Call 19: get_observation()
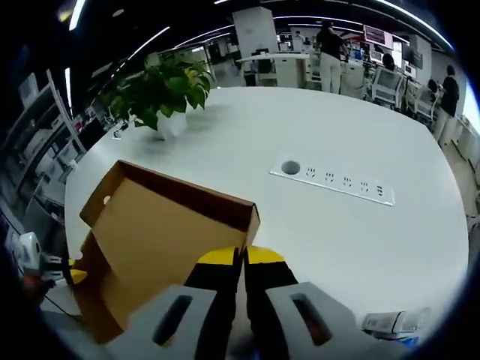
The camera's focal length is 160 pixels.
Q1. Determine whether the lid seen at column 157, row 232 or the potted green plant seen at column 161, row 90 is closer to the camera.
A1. the lid

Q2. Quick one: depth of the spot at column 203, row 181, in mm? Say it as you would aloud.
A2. three hundred fifty-eight millimetres

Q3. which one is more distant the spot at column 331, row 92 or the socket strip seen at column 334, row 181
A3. the spot at column 331, row 92

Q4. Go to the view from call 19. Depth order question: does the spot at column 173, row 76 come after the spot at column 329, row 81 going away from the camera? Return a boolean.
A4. false

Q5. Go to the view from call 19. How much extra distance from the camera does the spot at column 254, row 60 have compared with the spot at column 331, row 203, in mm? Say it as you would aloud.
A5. three thousand seventy-one millimetres

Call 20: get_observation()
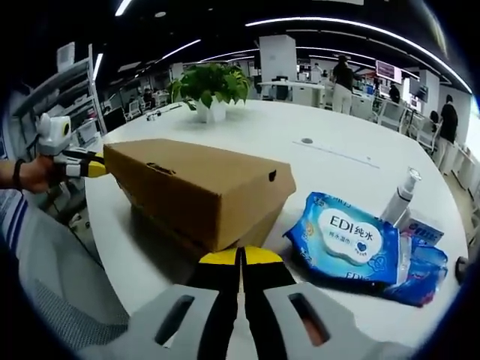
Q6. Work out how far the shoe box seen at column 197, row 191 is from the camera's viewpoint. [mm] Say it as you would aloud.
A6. ninety-two millimetres

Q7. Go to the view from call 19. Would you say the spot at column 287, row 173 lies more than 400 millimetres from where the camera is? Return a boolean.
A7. false

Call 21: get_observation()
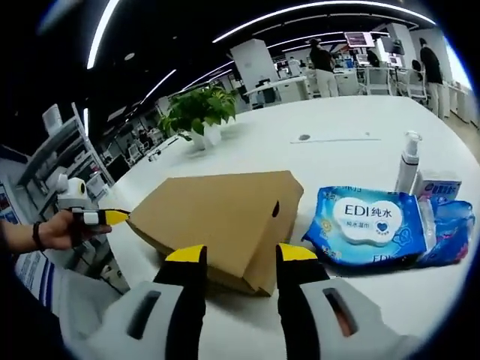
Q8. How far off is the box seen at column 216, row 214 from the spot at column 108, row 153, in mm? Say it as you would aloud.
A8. six thousand three hundred forty-three millimetres

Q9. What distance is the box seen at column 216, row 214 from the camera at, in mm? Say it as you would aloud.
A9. one hundred eighty-one millimetres

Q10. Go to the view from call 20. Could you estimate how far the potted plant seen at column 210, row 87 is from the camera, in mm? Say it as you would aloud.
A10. five hundred seventy-two millimetres

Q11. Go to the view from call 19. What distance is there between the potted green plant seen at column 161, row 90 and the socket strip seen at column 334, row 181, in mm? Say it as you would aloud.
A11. five hundred twenty-two millimetres

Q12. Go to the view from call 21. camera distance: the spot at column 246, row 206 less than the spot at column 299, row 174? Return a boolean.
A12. true

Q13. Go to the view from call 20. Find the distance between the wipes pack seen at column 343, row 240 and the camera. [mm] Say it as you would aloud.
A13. one hundred sixty-three millimetres

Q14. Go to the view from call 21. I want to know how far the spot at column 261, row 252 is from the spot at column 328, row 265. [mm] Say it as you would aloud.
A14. one hundred fourteen millimetres

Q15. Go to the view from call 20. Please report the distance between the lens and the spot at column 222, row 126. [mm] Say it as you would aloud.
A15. six hundred forty-two millimetres

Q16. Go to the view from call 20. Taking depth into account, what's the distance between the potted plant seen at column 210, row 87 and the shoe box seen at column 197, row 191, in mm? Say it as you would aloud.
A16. six hundred twenty millimetres

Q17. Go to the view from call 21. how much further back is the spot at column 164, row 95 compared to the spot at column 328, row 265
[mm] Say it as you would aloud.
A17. five thousand one hundred seventeen millimetres

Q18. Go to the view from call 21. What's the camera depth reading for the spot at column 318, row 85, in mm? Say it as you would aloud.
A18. two thousand ninety-six millimetres

